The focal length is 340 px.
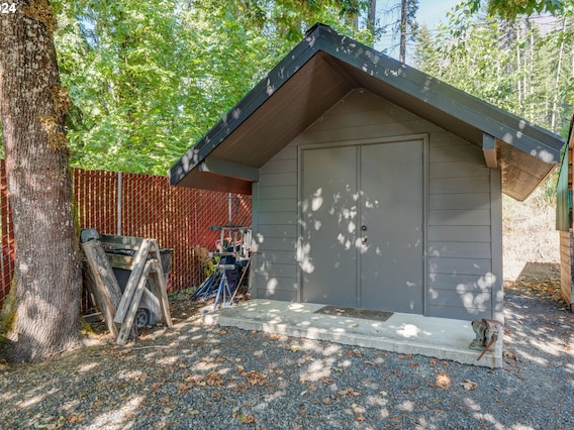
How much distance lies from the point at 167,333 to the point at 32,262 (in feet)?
4.91

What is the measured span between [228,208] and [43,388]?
513cm

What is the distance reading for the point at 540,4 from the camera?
3654 mm

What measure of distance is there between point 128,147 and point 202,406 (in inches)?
271

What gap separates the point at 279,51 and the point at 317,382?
947 centimetres

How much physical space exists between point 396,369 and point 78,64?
8889mm

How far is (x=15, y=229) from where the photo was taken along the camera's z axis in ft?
10.3

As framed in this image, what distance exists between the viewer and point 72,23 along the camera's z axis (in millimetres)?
7843

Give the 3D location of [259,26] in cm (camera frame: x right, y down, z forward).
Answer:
(-43, -290, 530)

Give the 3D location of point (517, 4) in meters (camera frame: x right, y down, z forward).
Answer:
(2.52, -2.30, 3.71)

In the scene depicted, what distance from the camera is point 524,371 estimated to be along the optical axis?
293 cm

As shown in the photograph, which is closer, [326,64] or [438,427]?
[438,427]

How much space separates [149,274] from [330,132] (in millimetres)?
2898

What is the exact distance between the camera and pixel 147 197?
18.1ft

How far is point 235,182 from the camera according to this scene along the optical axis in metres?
5.21

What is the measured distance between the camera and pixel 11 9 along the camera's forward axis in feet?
9.88

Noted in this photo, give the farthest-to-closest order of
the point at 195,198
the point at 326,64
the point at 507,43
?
the point at 507,43 > the point at 195,198 > the point at 326,64

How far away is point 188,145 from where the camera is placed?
24.9 feet

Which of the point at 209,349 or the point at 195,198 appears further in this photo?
the point at 195,198

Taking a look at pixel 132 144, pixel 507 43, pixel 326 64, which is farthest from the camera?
pixel 507 43

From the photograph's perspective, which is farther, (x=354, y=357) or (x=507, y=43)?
(x=507, y=43)

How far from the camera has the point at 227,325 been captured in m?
4.07

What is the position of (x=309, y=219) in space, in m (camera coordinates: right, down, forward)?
(0.32, 0.06, 4.82)
